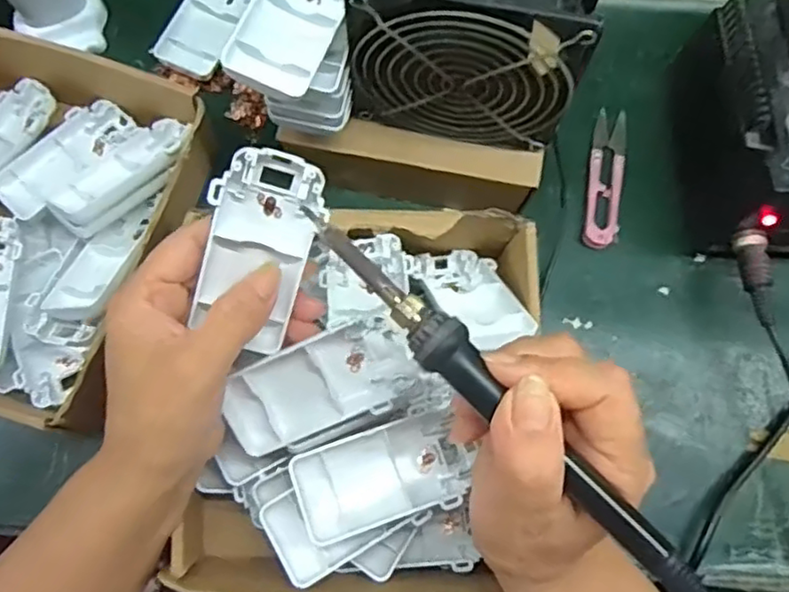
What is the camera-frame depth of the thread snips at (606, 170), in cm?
45.2
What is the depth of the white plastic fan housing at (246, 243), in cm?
30.7
